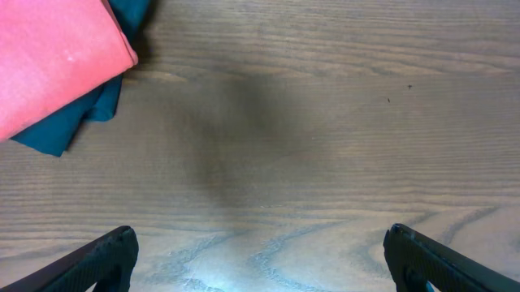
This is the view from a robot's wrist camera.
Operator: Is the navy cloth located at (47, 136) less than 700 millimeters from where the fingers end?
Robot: yes
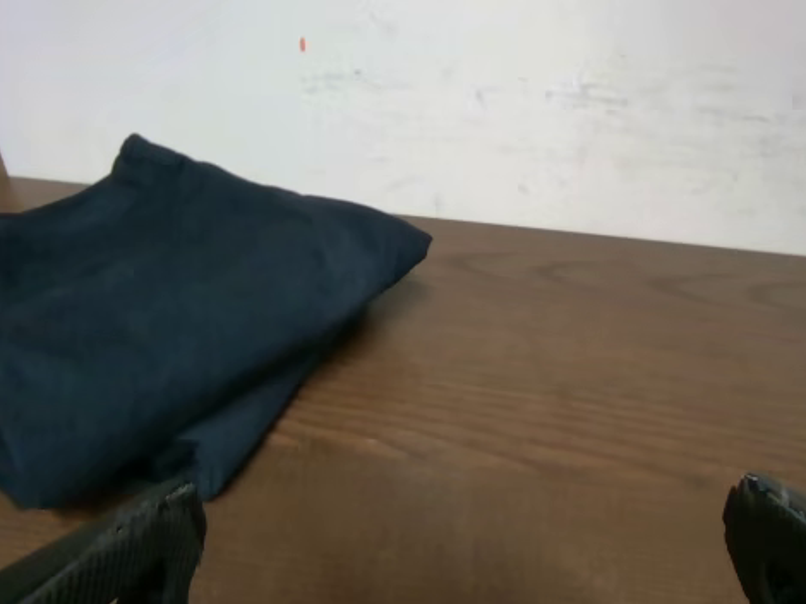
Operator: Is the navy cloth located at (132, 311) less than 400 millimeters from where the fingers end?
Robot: yes
